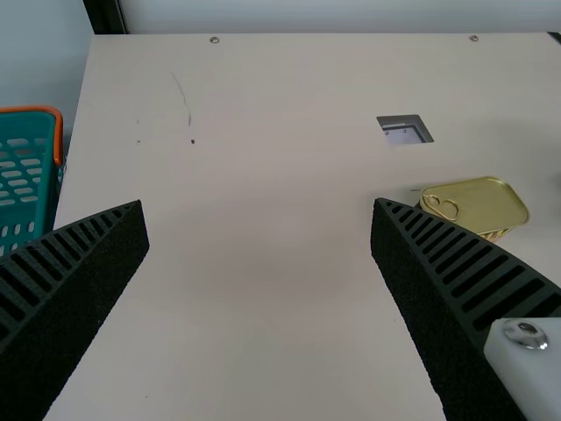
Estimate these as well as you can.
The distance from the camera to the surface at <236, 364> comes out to 26.1 cm.
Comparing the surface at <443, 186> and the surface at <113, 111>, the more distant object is the surface at <113, 111>.
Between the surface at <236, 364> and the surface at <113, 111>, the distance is 31.3 cm.
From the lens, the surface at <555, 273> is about 33.5 cm away.
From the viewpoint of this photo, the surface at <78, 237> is 10.3 cm away.
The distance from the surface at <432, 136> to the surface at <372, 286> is 23.0 cm.
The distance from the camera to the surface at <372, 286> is 30.9 cm.
